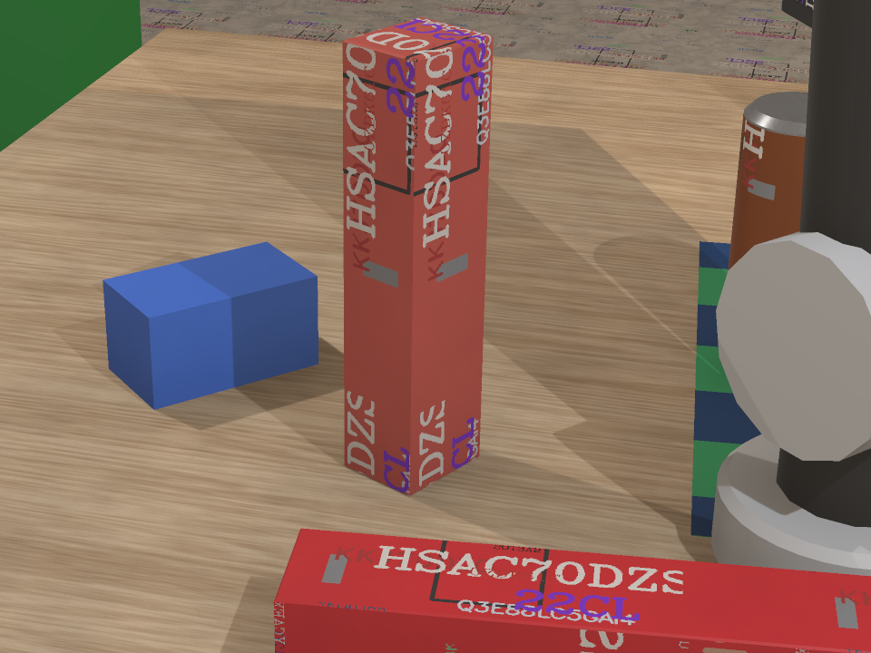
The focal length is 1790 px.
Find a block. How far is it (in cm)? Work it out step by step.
Position in the image: (210, 324)
Opposite edges: (107, 349), (317, 300)
Size in pixels = √((317 − 107)² + (349 − 300)²) = 216 px
Actual size ≈ 10.2 cm
Depth = focal length × actual size / size in pixels = 1790 × 10.2 / 216 = 84.5 cm
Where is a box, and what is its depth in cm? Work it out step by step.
Position in the image: (415, 248)
Opposite edges: (418, 18), (418, 491)
Size in pixels = 491 − 18 = 473 px
Actual size ≈ 19.8 cm
Depth = focal length × actual size / size in pixels = 1790 × 19.8 / 473 = 74.9 cm
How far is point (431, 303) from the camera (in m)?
0.728
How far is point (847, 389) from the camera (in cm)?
63.3
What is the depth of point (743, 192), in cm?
82.1
